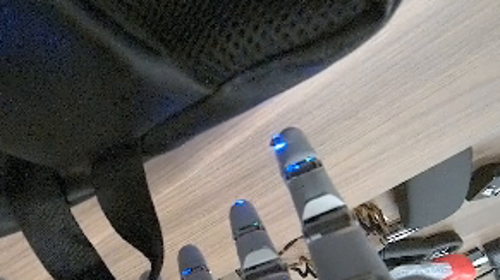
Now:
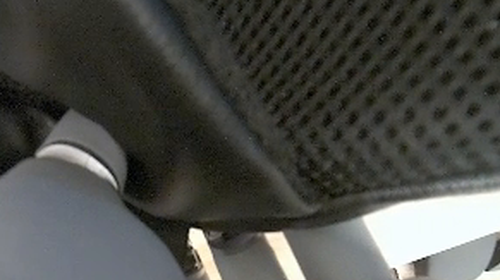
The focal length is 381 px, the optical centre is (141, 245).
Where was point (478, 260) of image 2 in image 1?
[456, 185]
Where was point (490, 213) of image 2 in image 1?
[455, 128]
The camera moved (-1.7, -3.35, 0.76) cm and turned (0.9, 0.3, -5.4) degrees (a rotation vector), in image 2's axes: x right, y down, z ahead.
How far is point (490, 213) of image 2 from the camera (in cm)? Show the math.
Same point in image 1: (455, 128)
Lens distortion: small, but non-square pixels can throw off triangulation
Depth by eye ≈ 29.0 cm
